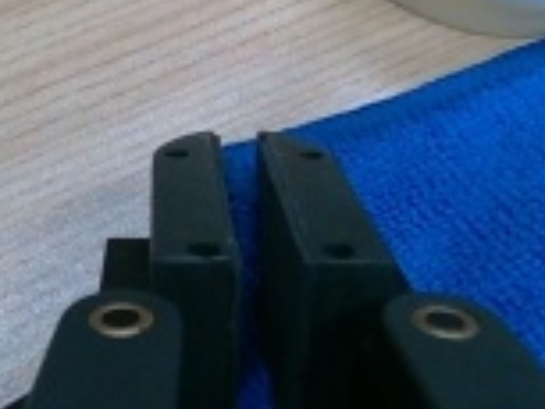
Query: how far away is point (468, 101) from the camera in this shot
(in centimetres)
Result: about 13.5 centimetres
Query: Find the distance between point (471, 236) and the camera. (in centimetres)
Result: about 12.1 centimetres
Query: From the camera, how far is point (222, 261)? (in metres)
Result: about 0.076 metres
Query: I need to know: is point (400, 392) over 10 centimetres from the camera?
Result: nope
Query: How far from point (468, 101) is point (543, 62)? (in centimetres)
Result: about 1.8 centimetres
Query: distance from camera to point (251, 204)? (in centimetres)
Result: about 10.1 centimetres
